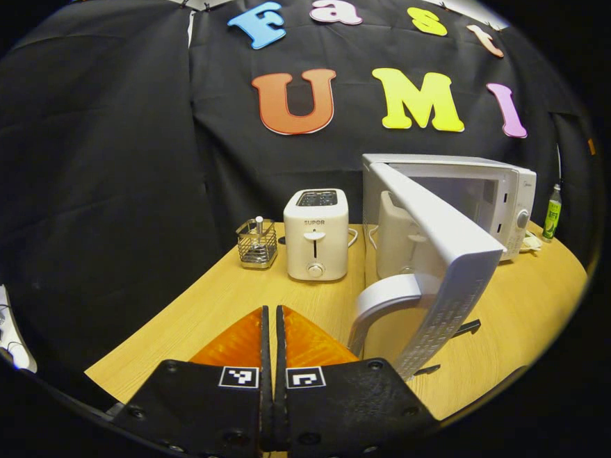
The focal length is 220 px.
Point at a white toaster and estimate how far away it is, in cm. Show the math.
Position in the image: (317, 209)
Edges: (285, 234), (347, 234)
Apparent span = 347 - 285 = 62 px
Physical span ≈ 11.1 cm
Distance = focal length · physical span / apparent span = 220 · 11.1 / 62 = 39.4 cm
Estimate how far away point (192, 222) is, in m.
0.775
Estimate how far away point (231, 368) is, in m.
0.065
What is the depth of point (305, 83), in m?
0.658
